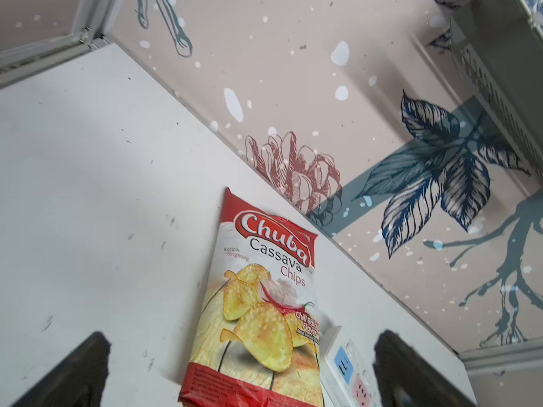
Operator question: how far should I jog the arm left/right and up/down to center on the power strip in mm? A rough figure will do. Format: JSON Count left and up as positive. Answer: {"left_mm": -166, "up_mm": -320}
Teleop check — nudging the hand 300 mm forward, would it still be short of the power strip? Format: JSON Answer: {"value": false}
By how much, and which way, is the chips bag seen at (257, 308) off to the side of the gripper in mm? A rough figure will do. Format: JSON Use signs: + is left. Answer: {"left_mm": -23}
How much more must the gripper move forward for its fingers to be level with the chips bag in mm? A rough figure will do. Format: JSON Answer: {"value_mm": 168}
